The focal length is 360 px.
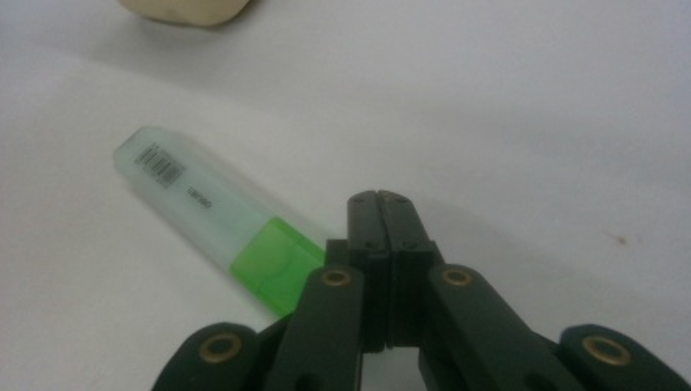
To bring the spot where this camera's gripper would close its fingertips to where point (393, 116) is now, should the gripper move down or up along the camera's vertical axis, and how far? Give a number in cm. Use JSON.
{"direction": "up", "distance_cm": 3.9}

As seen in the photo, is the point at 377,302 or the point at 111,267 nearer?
the point at 377,302

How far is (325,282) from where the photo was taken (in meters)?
0.069

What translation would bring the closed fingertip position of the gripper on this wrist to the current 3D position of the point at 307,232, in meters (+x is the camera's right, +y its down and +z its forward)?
(-0.023, 0.007, 0.017)

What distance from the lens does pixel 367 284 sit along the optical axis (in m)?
0.077

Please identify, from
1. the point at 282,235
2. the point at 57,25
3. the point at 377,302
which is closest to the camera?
the point at 377,302

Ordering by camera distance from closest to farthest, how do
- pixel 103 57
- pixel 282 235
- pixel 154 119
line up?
1. pixel 282 235
2. pixel 154 119
3. pixel 103 57

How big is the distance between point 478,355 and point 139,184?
14.3 centimetres

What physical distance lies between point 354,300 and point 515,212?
81 millimetres

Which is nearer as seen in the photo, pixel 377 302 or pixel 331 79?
pixel 377 302

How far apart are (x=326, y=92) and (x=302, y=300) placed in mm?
116

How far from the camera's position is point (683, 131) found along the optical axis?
12.4 centimetres

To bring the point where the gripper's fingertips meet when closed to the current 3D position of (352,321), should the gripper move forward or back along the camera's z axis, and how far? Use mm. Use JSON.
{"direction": "back", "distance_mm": 55}

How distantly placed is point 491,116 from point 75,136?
19.3cm

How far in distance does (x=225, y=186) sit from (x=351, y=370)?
10.2cm

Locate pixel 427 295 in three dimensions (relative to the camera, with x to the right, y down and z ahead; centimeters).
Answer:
(1.6, 2.0, 7.0)

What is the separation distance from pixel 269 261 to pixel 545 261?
0.280 feet

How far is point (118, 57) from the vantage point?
7.72 inches

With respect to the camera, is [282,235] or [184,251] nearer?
[282,235]

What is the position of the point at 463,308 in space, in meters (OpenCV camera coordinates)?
(0.020, 0.020, 0.061)

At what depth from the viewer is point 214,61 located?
18.2cm

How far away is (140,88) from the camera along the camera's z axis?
181 mm

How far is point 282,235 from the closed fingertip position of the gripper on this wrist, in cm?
3.0

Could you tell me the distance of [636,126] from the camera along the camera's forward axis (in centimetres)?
12.8

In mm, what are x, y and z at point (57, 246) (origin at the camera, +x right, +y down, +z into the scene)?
(-118, 21, 145)

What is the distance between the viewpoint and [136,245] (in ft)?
0.456

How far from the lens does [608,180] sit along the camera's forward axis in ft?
0.395
